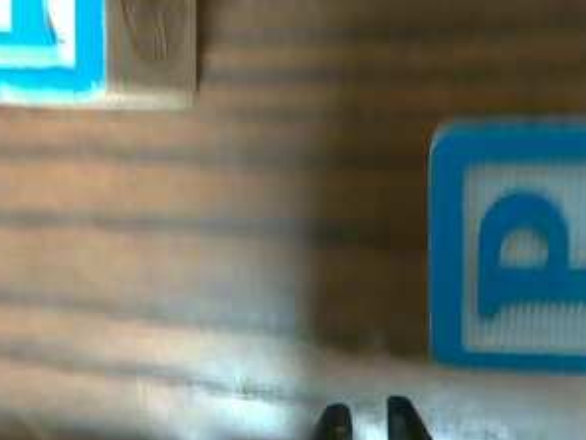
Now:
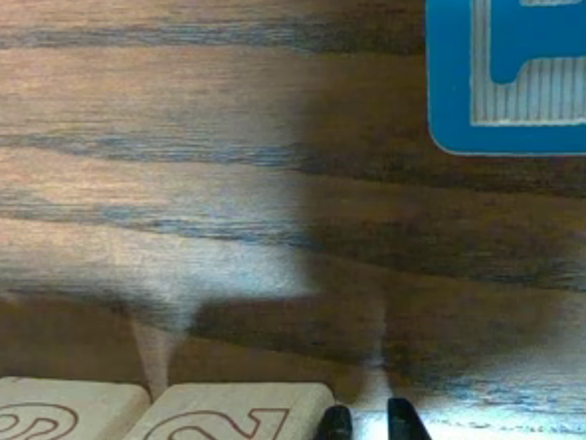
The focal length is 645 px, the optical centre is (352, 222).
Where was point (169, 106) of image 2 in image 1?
[205, 283]
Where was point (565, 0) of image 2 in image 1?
[532, 265]
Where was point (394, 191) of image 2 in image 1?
[394, 362]
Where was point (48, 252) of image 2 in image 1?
[87, 401]
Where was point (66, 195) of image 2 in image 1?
[108, 352]
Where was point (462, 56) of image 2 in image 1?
[455, 299]
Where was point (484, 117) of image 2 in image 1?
[472, 342]
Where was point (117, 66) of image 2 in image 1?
[163, 248]
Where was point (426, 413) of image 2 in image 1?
out of view
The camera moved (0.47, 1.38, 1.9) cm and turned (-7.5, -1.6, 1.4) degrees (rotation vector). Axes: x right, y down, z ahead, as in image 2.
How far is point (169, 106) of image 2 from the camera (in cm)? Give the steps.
Match in image 1: (205, 283)
Lens distortion: small
With the camera's turn undone = (205, 283) rotated by (7.5, 1.6, -1.4) degrees = (225, 202)
Disparity in y = 202 − 106 = 96 px
Pixels from centre = 202 − 222 = -20 px
Depth = (focal length × move down − pixels from centre × move ahead) ÷ disparity = (645 × 1.38 − (-20) × 1.9) ÷ 96 = (890.1 − (-38)) ÷ 96 = 928.1 ÷ 96 = 9.7 cm
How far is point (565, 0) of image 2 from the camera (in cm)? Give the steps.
Match in image 1: (532, 265)
Lens distortion: small
With the camera's turn undone = (532, 265) rotated by (7.5, 1.6, -1.4) degrees = (552, 176)
Disparity in y = 176 − 0 = 176 px
Pixels from centre = 176 − 222 = -46 px
Depth = (focal length × move down − pixels from centre × move ahead) ÷ disparity = (645 × 1.38 − (-46) × 1.9) ÷ 176 = (890.1 − (-87.4)) ÷ 176 = 977.5 ÷ 176 = 5.6 cm
